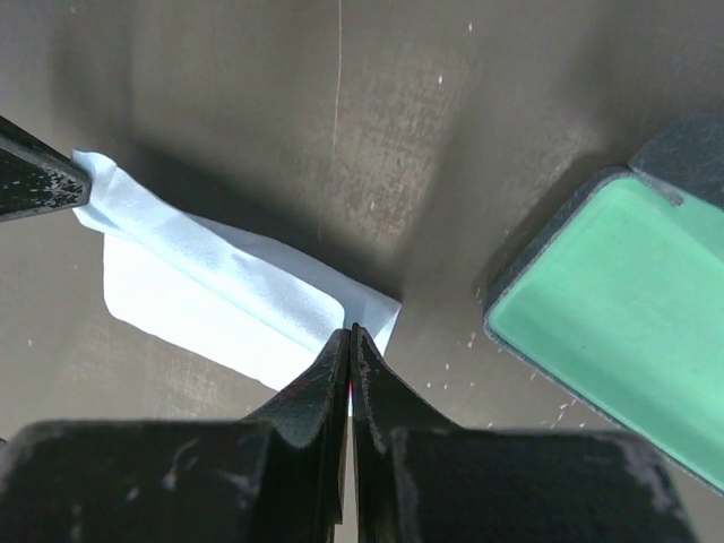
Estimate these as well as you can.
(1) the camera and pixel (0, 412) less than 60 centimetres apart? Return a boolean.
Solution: True
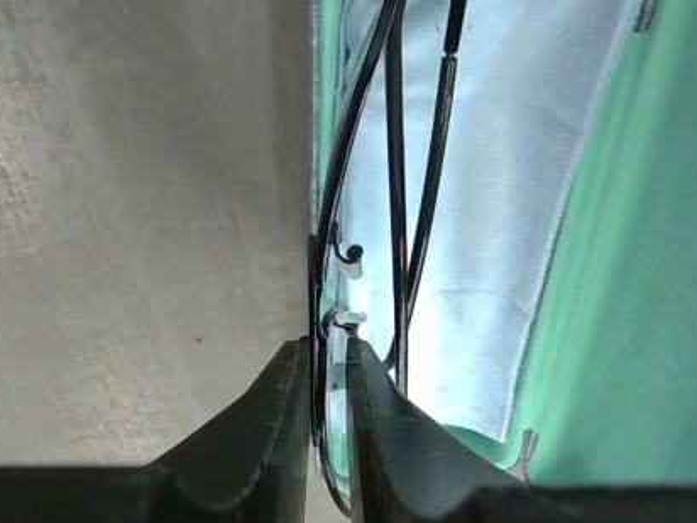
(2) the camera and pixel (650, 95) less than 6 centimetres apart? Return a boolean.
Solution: False
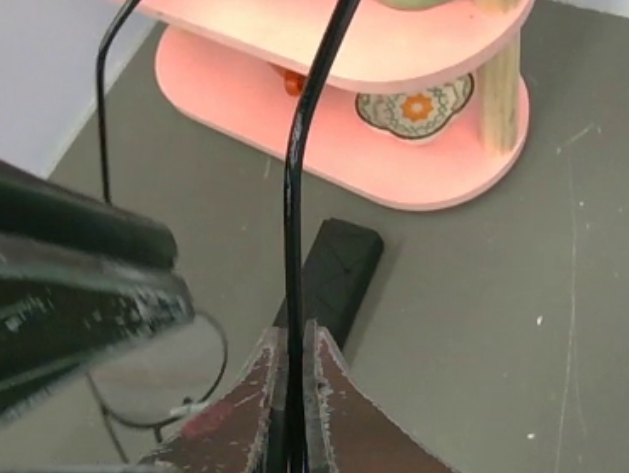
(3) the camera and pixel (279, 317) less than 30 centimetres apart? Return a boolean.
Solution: False
